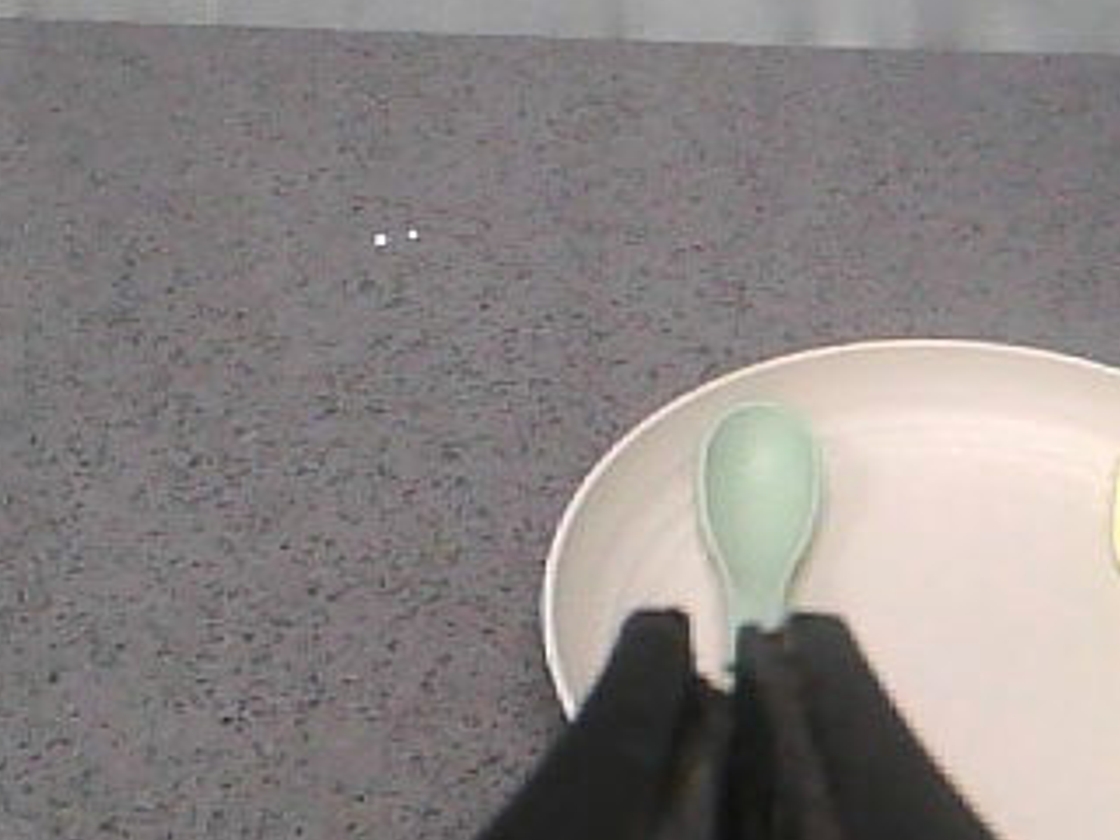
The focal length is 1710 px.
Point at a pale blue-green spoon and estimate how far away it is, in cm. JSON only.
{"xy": [761, 488], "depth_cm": 48.0}
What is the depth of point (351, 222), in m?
0.631
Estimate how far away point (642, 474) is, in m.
0.477
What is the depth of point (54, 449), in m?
0.516
